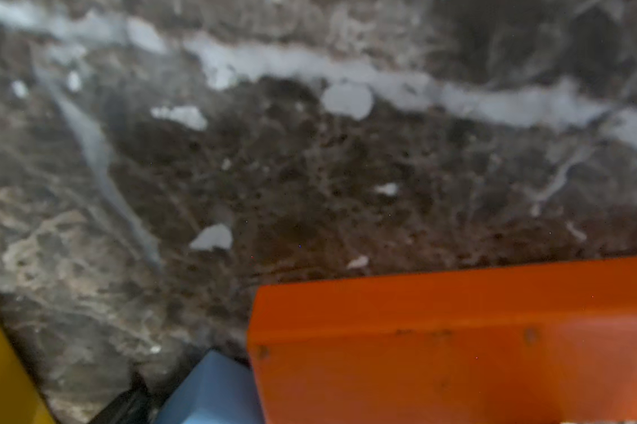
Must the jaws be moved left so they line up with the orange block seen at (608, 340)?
no
